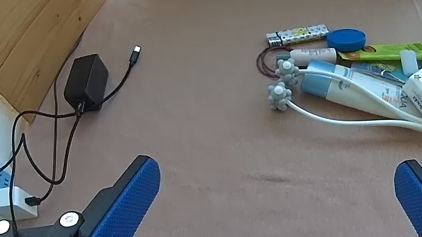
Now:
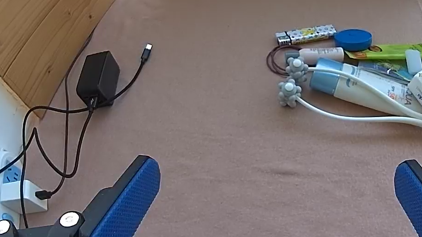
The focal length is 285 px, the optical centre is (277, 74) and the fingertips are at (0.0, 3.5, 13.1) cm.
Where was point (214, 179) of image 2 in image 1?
[203, 187]
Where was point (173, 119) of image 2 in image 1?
[161, 124]
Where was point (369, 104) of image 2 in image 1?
[362, 108]
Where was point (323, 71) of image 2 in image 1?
[315, 73]
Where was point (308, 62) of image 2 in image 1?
[299, 63]
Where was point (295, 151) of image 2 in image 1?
[286, 158]
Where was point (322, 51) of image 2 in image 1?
[314, 52]
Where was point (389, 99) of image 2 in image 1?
[384, 102]
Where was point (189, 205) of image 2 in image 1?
[177, 214]
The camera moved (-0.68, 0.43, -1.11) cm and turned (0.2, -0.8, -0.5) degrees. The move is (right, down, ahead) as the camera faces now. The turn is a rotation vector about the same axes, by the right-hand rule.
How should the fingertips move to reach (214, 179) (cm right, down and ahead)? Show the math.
Same point in image 1: (203, 187)
Lens distortion: too large to triangulate
Depth ≈ 26.5 cm
Right of the camera ≈ -6.2 cm
Down from the camera ≈ 10.4 cm
Offset = (right, down, depth) − fingertips = (-6.2, 10.4, 26.5) − (0.0, 3.5, 13.1) = (-6.2, 6.9, 13.4) cm
Would the fingertips close on that exact spot? no
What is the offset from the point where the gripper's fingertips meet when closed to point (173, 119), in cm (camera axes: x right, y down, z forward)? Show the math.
Same point in image 1: (161, 124)
Lens distortion: too large to triangulate
Depth ≈ 31.1 cm
Right of the camera ≈ -11.9 cm
Down from the camera ≈ 5.2 cm
Offset = (right, down, depth) − fingertips = (-11.9, 5.2, 31.1) − (0.0, 3.5, 13.1) = (-11.9, 1.7, 18.0) cm
Would the fingertips close on that exact spot? no
